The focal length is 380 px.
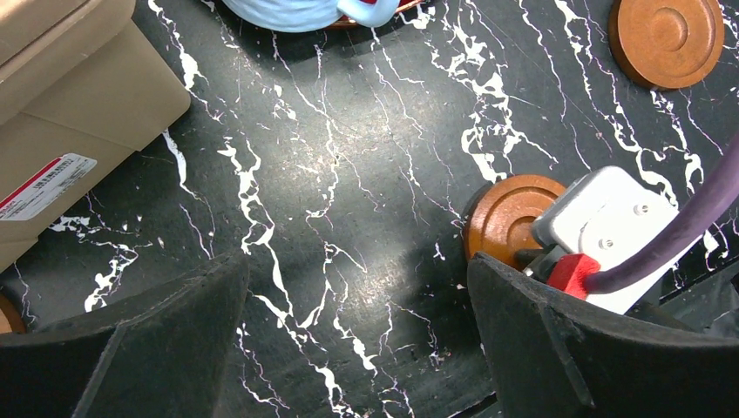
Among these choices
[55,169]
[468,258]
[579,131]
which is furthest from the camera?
[579,131]

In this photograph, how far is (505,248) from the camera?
0.311 metres

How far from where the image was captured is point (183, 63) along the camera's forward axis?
0.287 meters

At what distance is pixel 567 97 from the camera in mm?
333

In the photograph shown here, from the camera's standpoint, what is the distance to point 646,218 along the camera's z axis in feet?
0.478

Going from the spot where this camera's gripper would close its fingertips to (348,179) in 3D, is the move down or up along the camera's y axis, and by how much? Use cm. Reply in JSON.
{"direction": "up", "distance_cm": 4.4}

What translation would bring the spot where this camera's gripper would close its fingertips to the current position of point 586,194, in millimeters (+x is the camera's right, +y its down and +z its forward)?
(94, -25, 3)

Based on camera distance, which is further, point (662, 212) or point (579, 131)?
point (579, 131)

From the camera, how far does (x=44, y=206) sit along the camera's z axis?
0.768 ft

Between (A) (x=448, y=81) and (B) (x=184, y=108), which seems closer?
(B) (x=184, y=108)

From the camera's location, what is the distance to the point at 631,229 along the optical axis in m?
0.146

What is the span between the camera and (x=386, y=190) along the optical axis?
30.9 centimetres

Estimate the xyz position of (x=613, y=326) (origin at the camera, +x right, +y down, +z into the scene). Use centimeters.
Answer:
(5.1, 2.3, 7.6)

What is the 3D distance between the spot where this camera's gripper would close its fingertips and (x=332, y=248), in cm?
15.5

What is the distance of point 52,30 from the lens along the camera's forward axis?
11.8cm

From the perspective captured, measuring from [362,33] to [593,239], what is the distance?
0.242 metres

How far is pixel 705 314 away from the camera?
355 mm

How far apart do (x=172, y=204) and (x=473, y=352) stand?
0.892 ft

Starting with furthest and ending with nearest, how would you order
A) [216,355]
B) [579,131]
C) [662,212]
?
[579,131] → [662,212] → [216,355]

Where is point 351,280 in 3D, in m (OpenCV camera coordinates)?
(-0.009, 0.055, 0.304)

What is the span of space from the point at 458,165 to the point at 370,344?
166 millimetres

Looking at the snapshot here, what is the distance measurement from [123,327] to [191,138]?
243mm

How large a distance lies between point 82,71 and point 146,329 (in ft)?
0.444

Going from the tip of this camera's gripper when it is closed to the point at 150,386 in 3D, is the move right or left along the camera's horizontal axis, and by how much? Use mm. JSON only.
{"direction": "left", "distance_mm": 45}

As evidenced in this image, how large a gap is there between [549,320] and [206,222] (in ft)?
0.855

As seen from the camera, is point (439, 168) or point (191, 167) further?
point (439, 168)

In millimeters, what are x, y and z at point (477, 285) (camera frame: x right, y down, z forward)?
(42, 27, 138)
